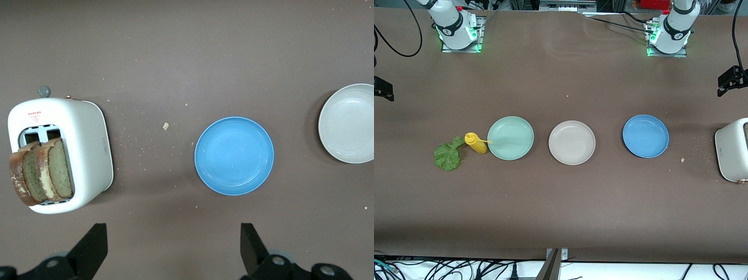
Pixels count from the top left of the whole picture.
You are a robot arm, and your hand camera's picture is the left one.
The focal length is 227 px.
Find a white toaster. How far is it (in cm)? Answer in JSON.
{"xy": [87, 151], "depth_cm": 44.4}
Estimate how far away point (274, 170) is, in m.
0.59
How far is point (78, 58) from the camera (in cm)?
55.6
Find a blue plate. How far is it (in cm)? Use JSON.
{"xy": [234, 155], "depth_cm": 57.9}
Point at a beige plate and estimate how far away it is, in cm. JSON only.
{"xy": [349, 123], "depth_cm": 57.0}
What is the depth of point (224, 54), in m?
0.56
